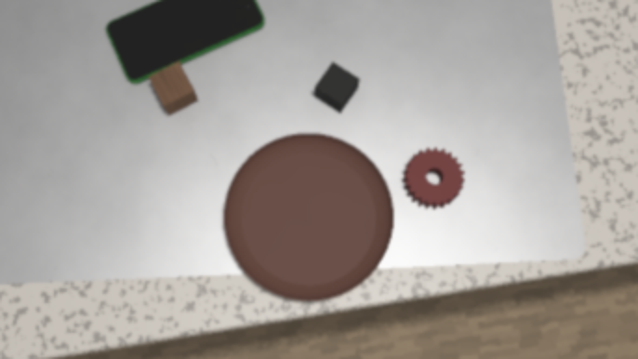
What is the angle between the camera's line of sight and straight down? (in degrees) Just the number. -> 13
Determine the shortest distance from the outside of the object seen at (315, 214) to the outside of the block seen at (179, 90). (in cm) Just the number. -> 7.4
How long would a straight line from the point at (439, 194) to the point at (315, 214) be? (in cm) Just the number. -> 10.8
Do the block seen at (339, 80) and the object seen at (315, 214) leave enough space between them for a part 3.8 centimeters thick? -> No
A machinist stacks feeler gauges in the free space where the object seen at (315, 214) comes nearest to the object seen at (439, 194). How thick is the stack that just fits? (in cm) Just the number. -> 1.4
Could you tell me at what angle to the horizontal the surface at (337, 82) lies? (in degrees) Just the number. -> 0
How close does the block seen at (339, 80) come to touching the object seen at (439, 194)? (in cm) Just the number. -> 7.5
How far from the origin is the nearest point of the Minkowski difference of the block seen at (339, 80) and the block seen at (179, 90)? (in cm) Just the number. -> 10.5
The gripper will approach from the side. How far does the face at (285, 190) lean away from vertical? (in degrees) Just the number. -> 90
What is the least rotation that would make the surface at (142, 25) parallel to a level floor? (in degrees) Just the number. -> 0
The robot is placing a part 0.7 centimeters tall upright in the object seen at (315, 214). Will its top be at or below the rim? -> Yes
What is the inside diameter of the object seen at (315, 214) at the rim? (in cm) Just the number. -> 14.5
